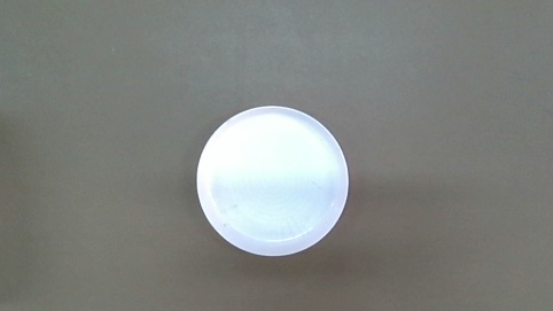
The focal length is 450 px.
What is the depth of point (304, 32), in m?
0.522
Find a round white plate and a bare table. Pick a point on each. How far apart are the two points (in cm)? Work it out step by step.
Round white plate: at (272, 181), depth ≈ 55.3 cm
Bare table: at (514, 68), depth ≈ 52.4 cm
Offset across the image ≈ 31.8 cm
Depth offset = 55.3 − 52.4 = 2.9 cm
Distance = √(offset across the image² + depth offset²) = √(31.8² + 2.9²) = 31.9 cm
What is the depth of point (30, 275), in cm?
59.7
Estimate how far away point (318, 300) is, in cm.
59.2
